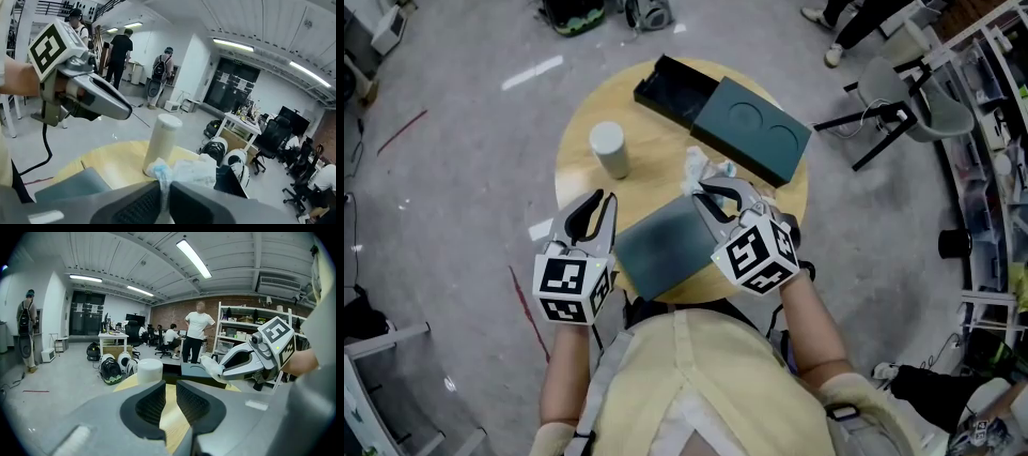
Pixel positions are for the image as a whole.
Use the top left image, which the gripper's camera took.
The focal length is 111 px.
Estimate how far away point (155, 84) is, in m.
2.829
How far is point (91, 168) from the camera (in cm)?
23.5
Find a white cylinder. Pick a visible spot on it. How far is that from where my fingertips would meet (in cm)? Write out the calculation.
Where the fingertips would meet: pixel (159, 179), depth ≈ 10.7 cm
White cylinder: pixel (163, 140), depth ≈ 24.6 cm
Forward = object depth - fingertip depth = 24.6 - 10.7 = 13.9 cm
Right of the fingertips ≈ 0.0 cm
Down from the fingertips ≈ -2.3 cm
Total distance = sqrt(forward^2 + right^2 + down^2) = sqrt(13.9^2 + 0.0^2 + (-2.3)^2) = 14.1 cm
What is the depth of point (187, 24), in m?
2.645
